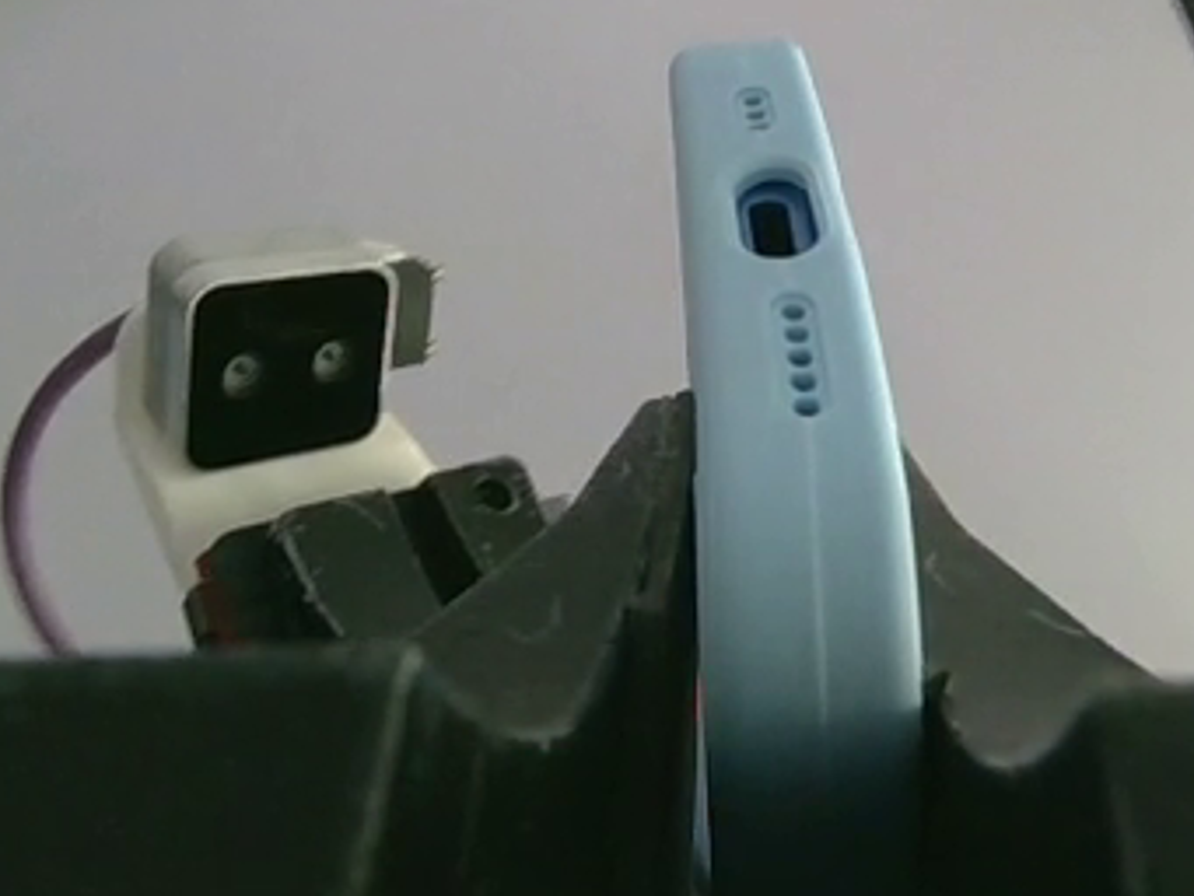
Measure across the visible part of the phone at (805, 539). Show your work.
Real size ≈ 1.2 cm
Endpoints: (697, 544), (910, 536)
Size in the image = sqrt((910 - 697)^2 + (544 - 536)^2) = 213 px
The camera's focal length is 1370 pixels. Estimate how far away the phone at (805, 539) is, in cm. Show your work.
Distance = focal length * real size / size in the image = 1370 * 1.2 / 213 = 7.7 cm
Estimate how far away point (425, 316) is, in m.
0.29
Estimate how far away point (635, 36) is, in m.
0.89
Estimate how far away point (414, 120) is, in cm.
85.6
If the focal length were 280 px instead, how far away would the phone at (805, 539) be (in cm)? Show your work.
Distance = focal length * real size / size in the image = 280 * 1.2 / 213 = 1.6 cm
